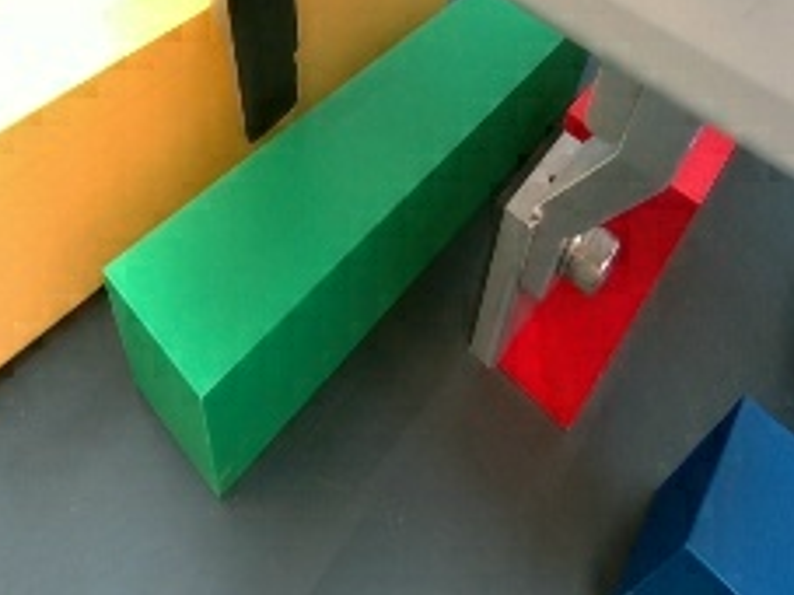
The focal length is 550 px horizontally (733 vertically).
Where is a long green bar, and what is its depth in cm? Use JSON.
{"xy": [236, 309], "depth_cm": 12.3}
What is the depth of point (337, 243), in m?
0.135
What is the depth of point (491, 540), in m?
0.140
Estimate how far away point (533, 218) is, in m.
0.119
